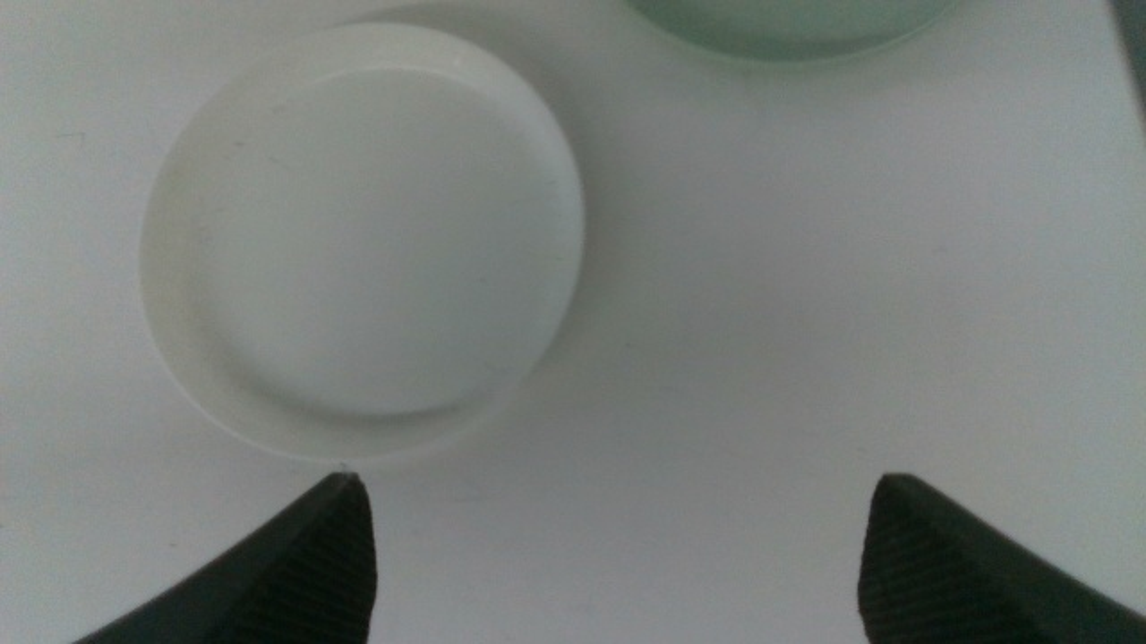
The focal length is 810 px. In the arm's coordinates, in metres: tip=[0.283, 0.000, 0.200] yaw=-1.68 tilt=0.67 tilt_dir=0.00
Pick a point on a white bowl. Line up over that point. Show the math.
White bowl: at (367, 235)
Spot straight below the gripper: (637, 573)
Offset right in the picture: about -0.111 m
Offset up in the picture: about 0.138 m
Picture right, in the arm's axes = (cos(yaw), sin(yaw)) = (cos(-1.68), sin(-1.68)) = (-0.109, -0.994)
Picture up, in the arm's axes = (-sin(yaw), cos(yaw)) = (0.994, -0.109)
Move = offset right * picture right + offset up * picture up = -0.111 * (-0.109, -0.994) + 0.138 * (0.994, -0.109) = (0.149, 0.095) m
Target = tip + move = (0.283, 0.000) + (0.149, 0.095) = (0.432, 0.095) m
Distance to move = sqrt(0.149^2 + 0.095^2) = 0.177 m
Lined up before the move (within 0.02 m)? 0.177 >= 0.02, so no
